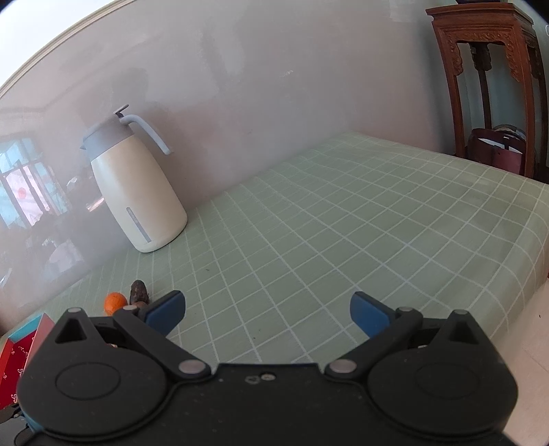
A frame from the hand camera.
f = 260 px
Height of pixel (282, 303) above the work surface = 0.0 inches
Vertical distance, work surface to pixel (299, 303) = 0.0 inches
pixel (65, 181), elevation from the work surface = 8.7 inches
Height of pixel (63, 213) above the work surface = 6.3 inches
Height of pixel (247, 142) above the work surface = 3.0 inches
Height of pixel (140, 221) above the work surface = 2.7 inches
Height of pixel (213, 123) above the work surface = 5.9 inches
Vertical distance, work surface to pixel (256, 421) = 5.5 inches
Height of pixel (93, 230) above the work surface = 3.1 inches
